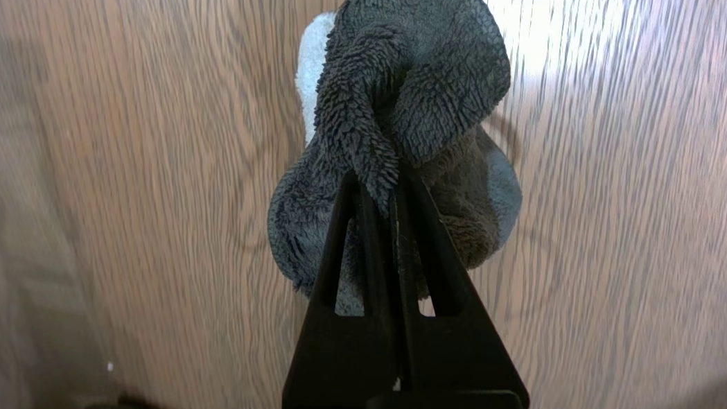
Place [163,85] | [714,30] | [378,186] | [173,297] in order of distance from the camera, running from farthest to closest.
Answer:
[173,297] → [163,85] → [714,30] → [378,186]

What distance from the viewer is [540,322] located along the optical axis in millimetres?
374

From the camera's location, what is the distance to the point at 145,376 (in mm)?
471

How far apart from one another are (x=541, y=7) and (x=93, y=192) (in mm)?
389

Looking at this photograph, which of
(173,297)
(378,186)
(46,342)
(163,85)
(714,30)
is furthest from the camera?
(46,342)

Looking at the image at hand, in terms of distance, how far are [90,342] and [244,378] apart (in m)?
0.18

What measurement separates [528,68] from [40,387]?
620 mm

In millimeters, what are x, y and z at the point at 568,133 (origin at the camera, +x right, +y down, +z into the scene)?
(140, -49, 310)

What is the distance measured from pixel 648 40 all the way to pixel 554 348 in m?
0.24

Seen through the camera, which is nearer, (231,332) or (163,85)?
(163,85)

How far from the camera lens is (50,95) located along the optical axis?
14.00 inches

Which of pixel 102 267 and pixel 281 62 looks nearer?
pixel 281 62

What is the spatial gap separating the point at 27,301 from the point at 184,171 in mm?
266

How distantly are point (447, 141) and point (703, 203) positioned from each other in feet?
0.94

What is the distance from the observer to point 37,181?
393 mm

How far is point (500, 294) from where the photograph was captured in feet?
1.21

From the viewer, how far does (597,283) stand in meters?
0.35

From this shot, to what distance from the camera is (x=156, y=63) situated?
33.1cm

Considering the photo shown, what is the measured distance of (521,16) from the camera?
0.28 meters

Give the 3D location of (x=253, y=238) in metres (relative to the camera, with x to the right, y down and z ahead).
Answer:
(-0.096, 0.029, 0.381)

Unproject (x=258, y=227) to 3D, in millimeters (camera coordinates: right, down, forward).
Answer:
(-91, 18, 376)

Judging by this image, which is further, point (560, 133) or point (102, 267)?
point (102, 267)

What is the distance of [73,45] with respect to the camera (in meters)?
0.34
